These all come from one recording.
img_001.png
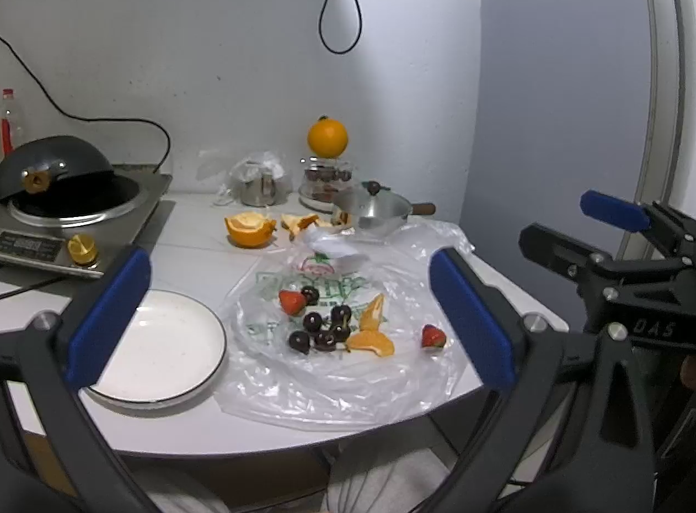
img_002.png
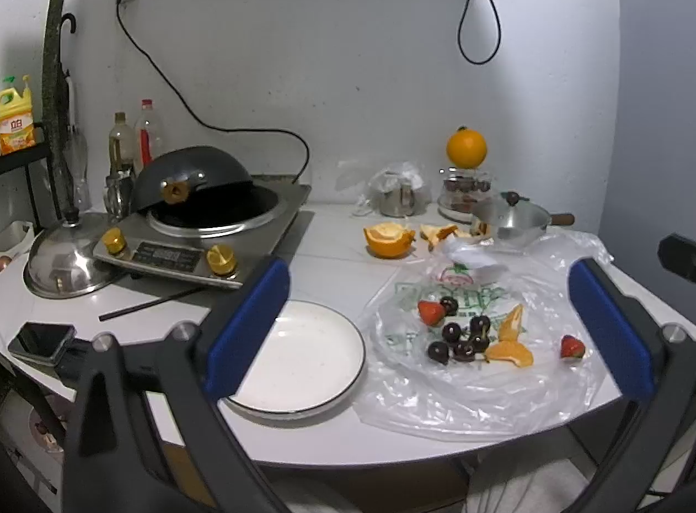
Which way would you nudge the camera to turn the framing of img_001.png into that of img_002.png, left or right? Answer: left
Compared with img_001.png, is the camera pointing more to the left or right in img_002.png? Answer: left
